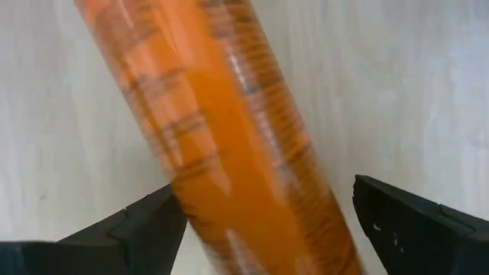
What's the horizontal offset of the orange sealant tube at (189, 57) from the tool tip in this view?
A. left by 1 inch B. right by 1 inch
A
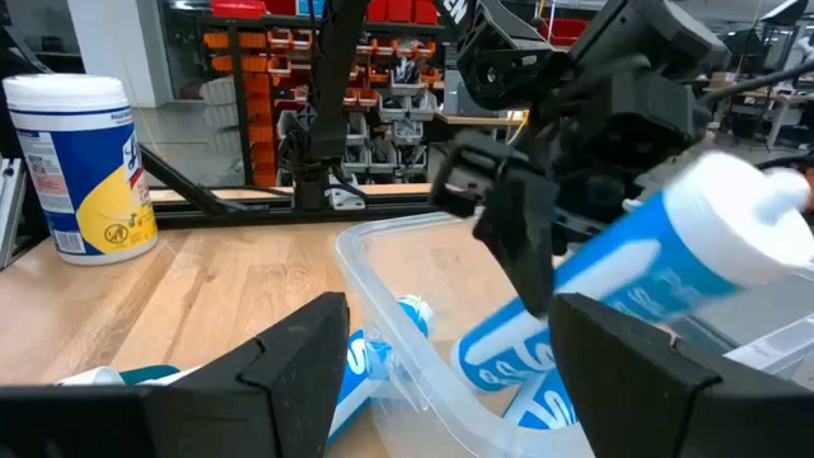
What's the horizontal offset of the blue-and-white tube at (714, 239) from the tool tip in this view?
A. left by 4 inches B. right by 4 inches
B
